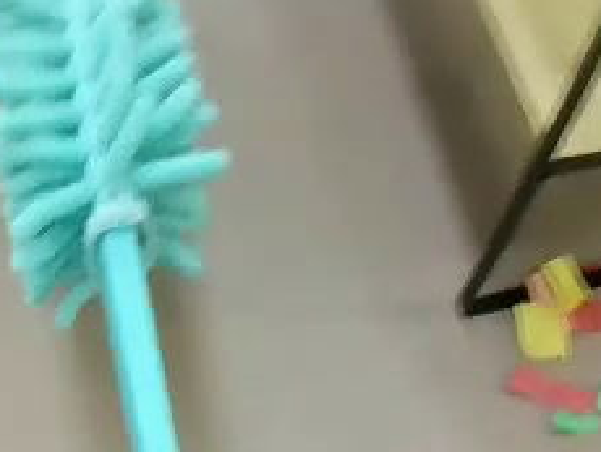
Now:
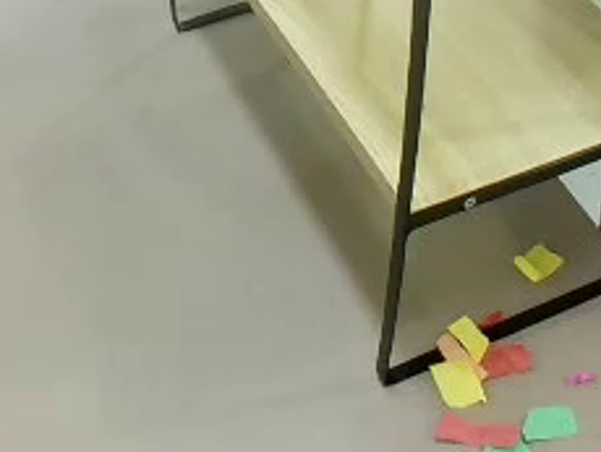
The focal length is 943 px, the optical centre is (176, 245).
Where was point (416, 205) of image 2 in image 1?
[559, 151]
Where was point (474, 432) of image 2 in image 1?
[547, 390]
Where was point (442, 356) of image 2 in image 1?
[529, 297]
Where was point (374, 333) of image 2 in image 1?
[467, 261]
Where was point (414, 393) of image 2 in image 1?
[491, 332]
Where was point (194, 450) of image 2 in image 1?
[247, 348]
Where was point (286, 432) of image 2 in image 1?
[350, 347]
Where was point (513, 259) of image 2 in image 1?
out of view
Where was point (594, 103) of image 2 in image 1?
out of view
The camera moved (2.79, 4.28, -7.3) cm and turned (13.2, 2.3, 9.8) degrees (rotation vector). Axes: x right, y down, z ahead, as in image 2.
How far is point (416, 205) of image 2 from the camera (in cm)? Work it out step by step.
Match in image 1: (559, 151)
Lens distortion: too large to triangulate
Estimated depth: about 46.4 cm
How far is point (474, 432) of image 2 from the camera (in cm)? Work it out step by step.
Match in image 1: (547, 390)
Lens distortion: too large to triangulate
Estimated depth: about 55.4 cm
